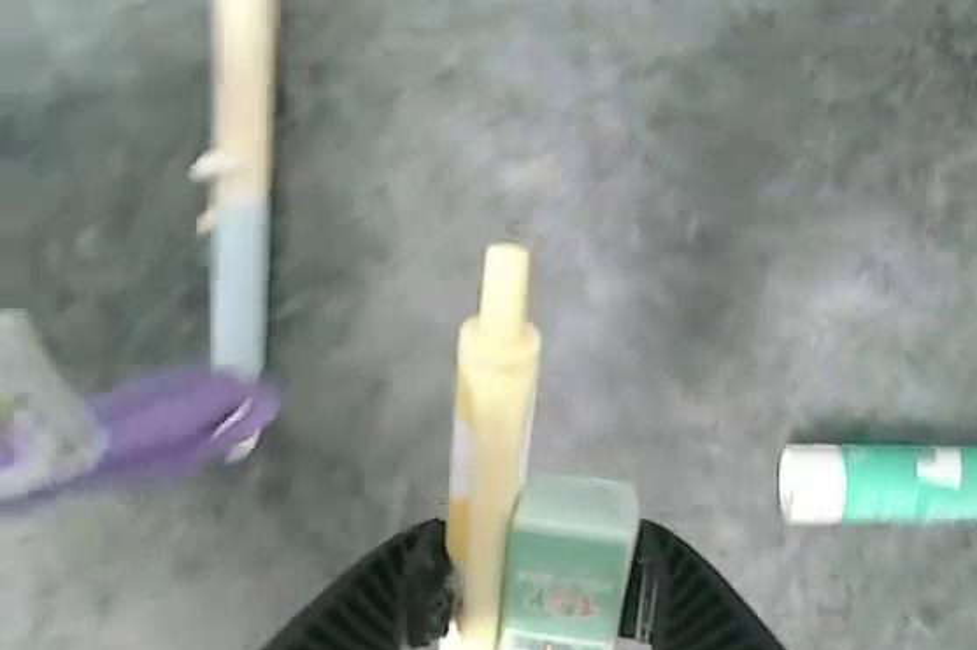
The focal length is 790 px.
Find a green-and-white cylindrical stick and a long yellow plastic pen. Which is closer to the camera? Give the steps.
Green-and-white cylindrical stick: pixel (948, 486), depth: about 19.7 cm
Long yellow plastic pen: pixel (495, 388), depth: about 11.4 cm
Depths: 11.4 < 19.7
Closer: long yellow plastic pen
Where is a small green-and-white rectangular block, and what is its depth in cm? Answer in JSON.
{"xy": [562, 598], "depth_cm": 12.5}
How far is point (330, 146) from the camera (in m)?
0.194
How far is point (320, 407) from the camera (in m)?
0.217
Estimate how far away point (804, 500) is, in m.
0.202
